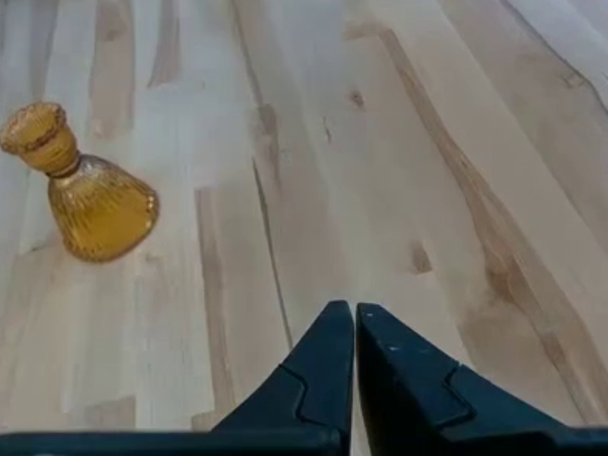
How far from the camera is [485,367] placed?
0.792 ft

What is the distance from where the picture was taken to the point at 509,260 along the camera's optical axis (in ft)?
0.89

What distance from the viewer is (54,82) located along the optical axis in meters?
0.47

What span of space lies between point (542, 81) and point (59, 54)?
16.89 inches

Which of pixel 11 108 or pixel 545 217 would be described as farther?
pixel 11 108

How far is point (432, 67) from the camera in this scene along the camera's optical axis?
37.5 centimetres

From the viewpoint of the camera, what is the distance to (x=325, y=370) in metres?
0.07

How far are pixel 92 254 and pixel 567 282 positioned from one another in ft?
0.93

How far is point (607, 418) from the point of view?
0.22m

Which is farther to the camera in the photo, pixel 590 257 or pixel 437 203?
pixel 437 203

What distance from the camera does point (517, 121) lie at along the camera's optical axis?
12.88 inches

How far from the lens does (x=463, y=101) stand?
348mm

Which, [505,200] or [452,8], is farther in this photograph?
[452,8]

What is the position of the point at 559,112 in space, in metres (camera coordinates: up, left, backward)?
(0.075, -0.166, -0.325)

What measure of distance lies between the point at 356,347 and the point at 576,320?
19.9cm

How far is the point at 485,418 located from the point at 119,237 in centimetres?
30.1

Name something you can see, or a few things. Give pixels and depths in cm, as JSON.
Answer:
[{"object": "amber vase", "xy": [82, 184], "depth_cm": 30.9}]

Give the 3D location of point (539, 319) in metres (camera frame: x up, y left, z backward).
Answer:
(-0.046, -0.119, -0.250)
